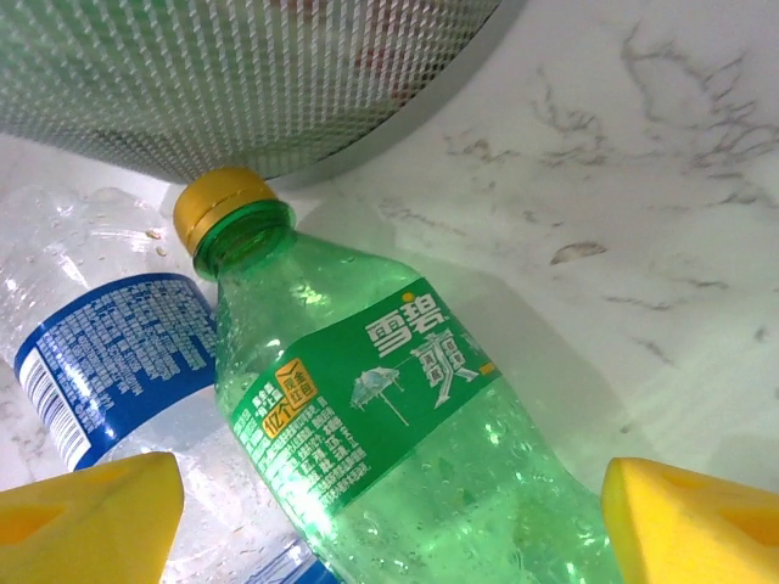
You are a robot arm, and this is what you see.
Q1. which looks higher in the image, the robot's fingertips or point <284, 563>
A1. The robot's fingertips are higher in the image.

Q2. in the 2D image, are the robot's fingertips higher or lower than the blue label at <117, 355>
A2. The robot's fingertips are lower in the 2D image.

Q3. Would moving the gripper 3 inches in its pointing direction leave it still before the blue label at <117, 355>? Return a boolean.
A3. False

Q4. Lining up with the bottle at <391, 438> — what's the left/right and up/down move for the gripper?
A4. Go 0.0 inches to the left and 0.4 inches up.

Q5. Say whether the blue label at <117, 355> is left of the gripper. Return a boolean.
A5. True

